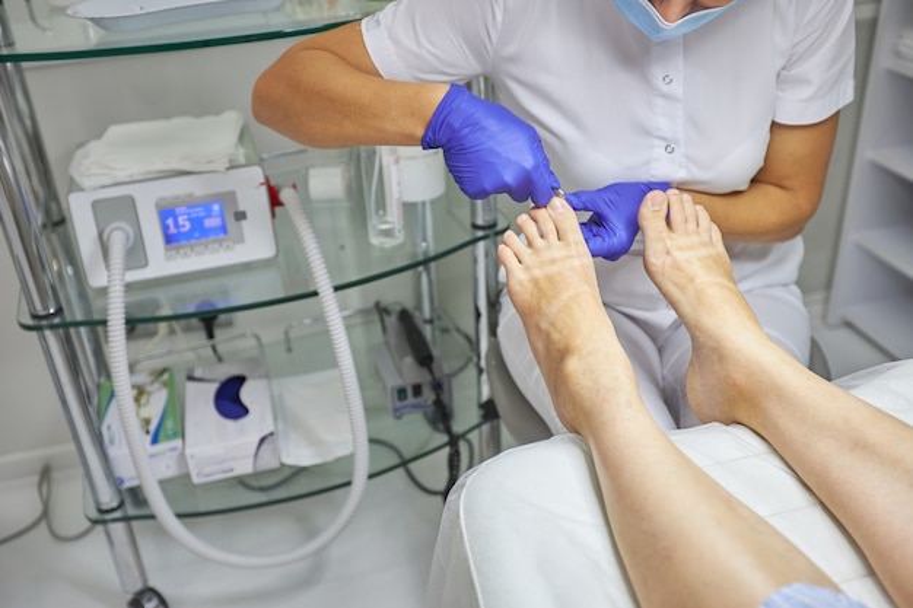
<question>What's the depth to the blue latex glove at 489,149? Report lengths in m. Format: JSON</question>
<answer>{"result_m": 1.53}</answer>
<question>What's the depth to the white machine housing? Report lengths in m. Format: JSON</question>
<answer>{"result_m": 1.74}</answer>
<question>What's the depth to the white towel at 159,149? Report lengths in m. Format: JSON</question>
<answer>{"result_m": 1.76}</answer>
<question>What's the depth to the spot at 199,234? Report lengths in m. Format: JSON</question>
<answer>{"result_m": 1.75}</answer>
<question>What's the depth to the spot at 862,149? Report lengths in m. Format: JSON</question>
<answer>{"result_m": 2.23}</answer>
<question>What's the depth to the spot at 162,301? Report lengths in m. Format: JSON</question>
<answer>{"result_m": 1.77}</answer>
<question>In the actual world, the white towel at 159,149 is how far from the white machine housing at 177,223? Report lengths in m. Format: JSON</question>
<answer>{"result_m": 0.10}</answer>
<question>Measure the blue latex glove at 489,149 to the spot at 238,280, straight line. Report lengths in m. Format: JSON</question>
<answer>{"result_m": 0.45}</answer>
